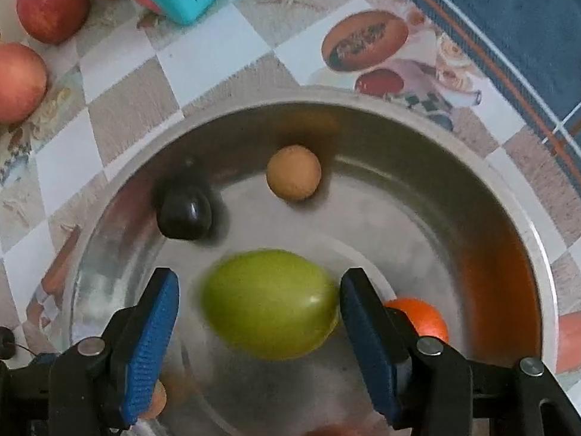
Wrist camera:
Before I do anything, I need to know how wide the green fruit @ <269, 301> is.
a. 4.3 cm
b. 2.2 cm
a

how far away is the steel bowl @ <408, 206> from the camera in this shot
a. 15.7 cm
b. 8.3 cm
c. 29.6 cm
a

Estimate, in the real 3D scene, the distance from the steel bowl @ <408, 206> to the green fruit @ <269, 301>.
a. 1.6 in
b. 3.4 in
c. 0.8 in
b

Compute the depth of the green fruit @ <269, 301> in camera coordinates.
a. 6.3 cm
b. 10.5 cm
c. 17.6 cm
b

